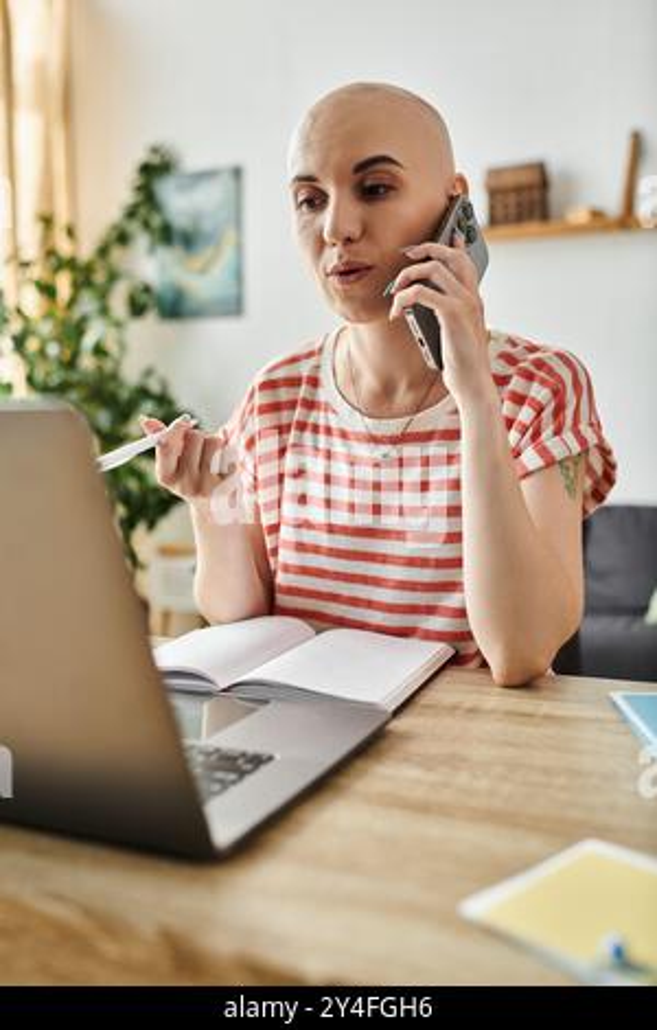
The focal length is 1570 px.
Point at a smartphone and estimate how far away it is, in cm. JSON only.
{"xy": [476, 253], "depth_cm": 151.7}
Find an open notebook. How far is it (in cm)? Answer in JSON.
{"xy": [298, 662], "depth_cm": 126.8}
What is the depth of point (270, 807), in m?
1.01
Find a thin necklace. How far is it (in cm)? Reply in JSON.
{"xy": [364, 419], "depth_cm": 155.7}
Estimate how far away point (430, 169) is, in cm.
145.8
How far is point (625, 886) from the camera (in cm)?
94.1
